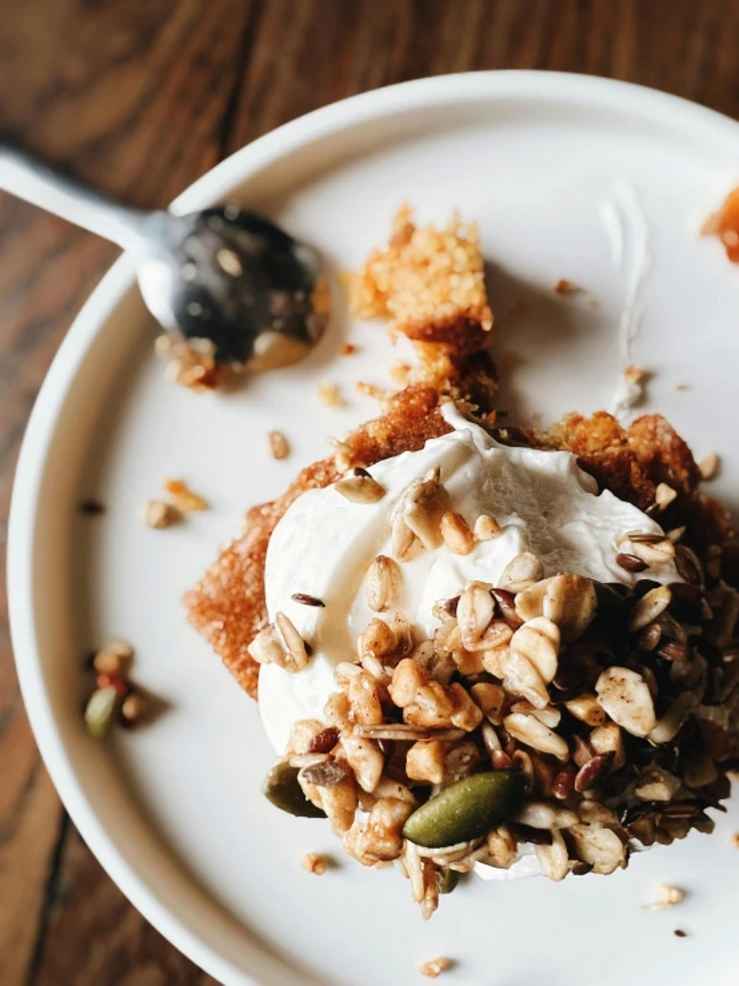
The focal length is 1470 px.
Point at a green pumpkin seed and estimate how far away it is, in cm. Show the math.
Location: (466, 810)
Edges: (406, 837), (523, 782)
Size in the image = √((523 − 406)² + (837 − 782)²) = 129 px
True size ≈ 1.5 cm
Depth = focal length × true size / size in the image = 1470 × 1.5 / 129 = 17.1 cm
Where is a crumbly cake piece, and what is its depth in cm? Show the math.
Location: (418, 422)
Edges: (186, 598), (662, 418)
Size in the image = √((662 − 186)² + (598 − 418)²) = 509 px
True size ≈ 7.5 cm
Depth = focal length × true size / size in the image = 1470 × 7.5 / 509 = 21.7 cm
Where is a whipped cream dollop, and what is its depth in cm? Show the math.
Location: (363, 531)
Edges: (271, 619), (591, 479)
Size in the image = √((591 − 271)² + (619 − 479)²) = 349 px
True size ≈ 4.6 cm
Depth = focal length × true size / size in the image = 1470 × 4.6 / 349 = 19.4 cm
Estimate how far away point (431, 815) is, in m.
0.18
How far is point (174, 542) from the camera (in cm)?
23.1
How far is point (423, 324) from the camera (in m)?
0.22
